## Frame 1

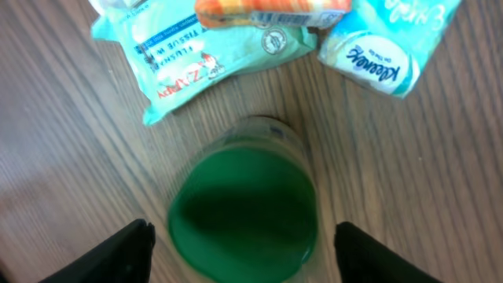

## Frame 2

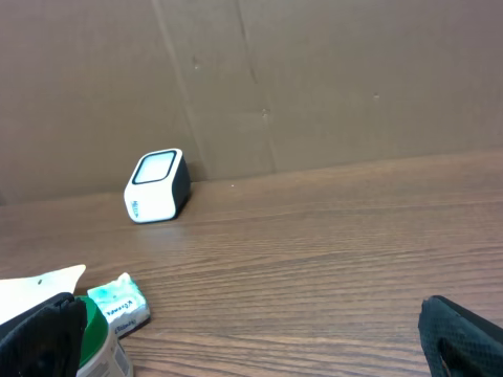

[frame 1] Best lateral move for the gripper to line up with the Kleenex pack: right.
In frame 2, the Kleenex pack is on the left.
